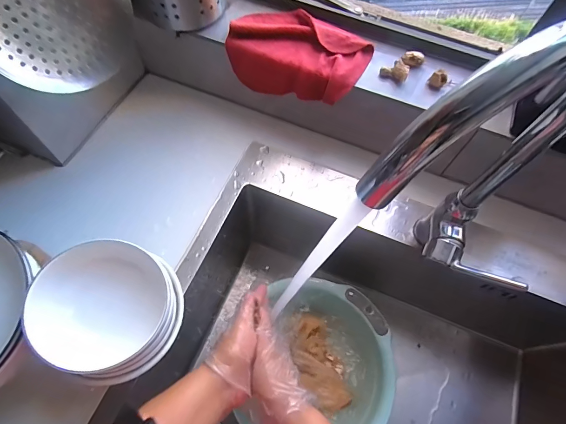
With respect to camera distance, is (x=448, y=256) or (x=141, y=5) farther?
(x=141, y=5)

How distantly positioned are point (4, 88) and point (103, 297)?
24.6cm

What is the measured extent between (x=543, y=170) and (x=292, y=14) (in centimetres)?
41.1

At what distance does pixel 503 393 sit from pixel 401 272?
267 mm

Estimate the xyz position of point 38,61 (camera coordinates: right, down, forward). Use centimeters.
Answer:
(-27.0, -16.7, 37.5)

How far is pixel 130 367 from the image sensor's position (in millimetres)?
332

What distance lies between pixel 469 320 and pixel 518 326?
7.9 cm

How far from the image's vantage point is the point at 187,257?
17.69 inches

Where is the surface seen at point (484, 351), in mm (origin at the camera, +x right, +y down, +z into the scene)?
(371, 256, 626)

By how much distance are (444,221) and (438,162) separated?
0.130 m

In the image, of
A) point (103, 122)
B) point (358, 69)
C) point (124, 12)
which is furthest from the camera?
point (103, 122)

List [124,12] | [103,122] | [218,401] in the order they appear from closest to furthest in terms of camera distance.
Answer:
[218,401] < [124,12] < [103,122]

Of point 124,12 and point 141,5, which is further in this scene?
point 141,5

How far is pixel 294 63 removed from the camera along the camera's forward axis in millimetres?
466

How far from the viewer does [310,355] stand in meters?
0.565

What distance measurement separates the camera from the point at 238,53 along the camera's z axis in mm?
479

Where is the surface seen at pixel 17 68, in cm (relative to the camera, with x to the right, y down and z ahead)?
(-27.7, -15.0, 35.6)

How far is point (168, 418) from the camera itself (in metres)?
0.321

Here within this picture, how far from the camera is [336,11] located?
20.31 inches

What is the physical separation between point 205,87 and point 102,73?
202mm

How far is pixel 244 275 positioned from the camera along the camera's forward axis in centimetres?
65.1

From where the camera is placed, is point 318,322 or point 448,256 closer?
point 448,256

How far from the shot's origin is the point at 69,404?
1.305 feet
